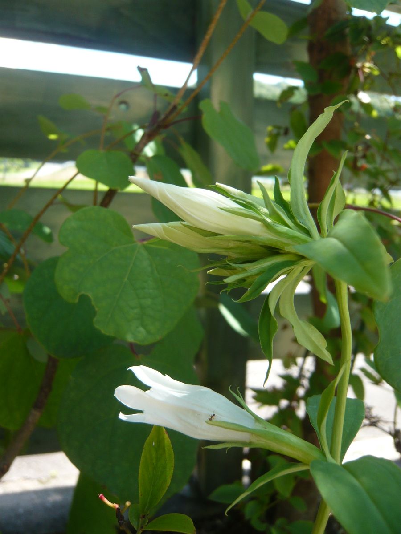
farther from viewpoint the small green leaf at 125,276 vs the thick green stem at 346,371:
The small green leaf.
farther from viewpoint the large green leaf at 109,432 vs the flower tube at 206,416:
The large green leaf.
the large green leaf at 109,432 physical width:
6.2 cm.
the flower tube at 206,416 real width:
1.3 cm.
the flower tube at 206,416 long side:
5.7 cm.
